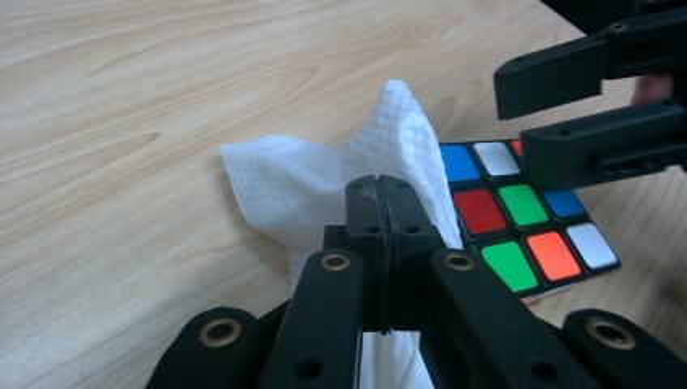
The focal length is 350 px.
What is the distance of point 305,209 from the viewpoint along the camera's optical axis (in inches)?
4.28

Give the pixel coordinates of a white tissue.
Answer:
[324,187]

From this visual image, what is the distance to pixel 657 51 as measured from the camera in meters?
0.136

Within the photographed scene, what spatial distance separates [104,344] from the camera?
0.375ft

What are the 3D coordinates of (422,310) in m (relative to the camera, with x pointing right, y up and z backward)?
(0.015, -0.022, -0.068)

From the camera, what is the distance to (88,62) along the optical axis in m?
0.170

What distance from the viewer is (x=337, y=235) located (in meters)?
0.078

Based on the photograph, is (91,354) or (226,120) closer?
(91,354)

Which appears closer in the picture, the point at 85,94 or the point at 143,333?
the point at 143,333

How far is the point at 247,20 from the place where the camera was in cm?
21.9

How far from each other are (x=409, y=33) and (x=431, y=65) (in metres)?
0.035

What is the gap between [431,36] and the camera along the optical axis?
0.871 feet

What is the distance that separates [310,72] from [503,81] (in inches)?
4.38

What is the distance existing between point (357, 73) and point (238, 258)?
0.138m

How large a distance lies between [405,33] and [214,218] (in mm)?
197

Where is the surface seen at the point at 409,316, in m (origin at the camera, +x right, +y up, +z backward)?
(0.013, -0.024, -0.069)

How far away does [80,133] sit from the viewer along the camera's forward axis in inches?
5.91

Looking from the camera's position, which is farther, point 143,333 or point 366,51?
point 366,51
